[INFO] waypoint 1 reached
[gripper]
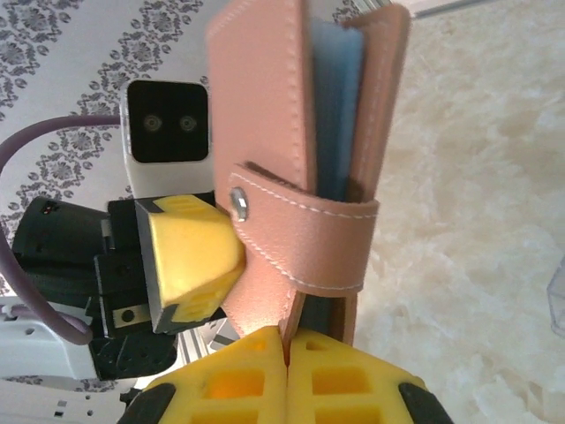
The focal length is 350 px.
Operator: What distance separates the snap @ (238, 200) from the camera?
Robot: ~93 mm
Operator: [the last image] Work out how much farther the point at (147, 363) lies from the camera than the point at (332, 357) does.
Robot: ~199 mm
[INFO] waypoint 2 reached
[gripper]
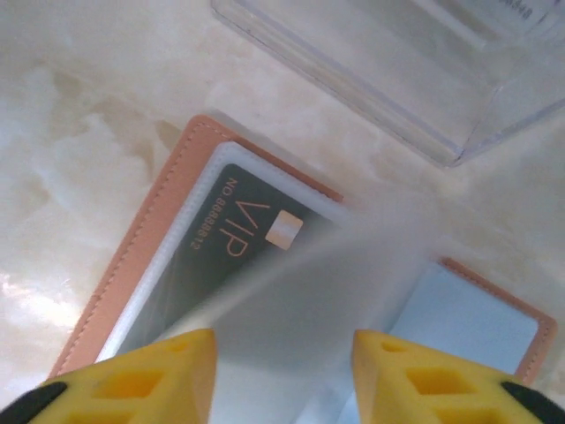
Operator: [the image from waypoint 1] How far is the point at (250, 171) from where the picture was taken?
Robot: ~88 mm
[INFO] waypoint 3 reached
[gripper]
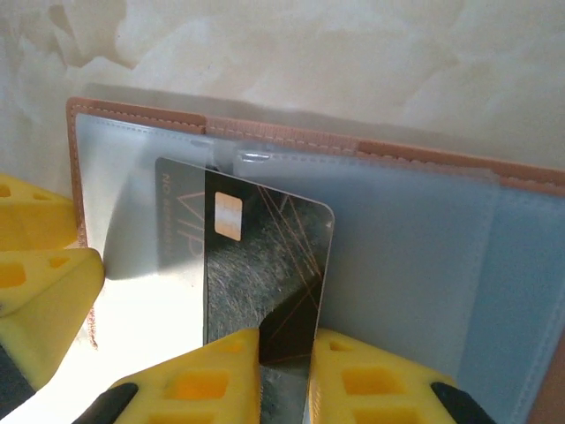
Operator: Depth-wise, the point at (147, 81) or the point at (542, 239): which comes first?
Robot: The point at (542, 239)
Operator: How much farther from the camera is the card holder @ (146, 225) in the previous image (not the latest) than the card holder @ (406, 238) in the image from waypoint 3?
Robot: 39 mm
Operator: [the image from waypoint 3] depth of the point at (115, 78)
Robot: ~116 mm
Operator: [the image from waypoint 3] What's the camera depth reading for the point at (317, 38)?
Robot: ~83 mm
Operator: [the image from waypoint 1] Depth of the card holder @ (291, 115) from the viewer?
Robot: ~72 mm
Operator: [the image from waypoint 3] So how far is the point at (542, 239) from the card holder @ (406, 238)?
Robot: ~26 mm
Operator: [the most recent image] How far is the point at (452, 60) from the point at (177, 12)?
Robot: ~76 mm
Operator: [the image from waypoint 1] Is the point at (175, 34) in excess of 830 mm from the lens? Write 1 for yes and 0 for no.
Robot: 0
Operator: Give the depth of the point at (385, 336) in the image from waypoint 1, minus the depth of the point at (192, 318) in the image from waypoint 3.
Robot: 258 mm
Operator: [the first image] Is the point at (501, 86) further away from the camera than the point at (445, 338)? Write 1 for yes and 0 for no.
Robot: 1
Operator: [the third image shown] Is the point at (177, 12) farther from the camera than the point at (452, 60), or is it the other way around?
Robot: The point at (177, 12)
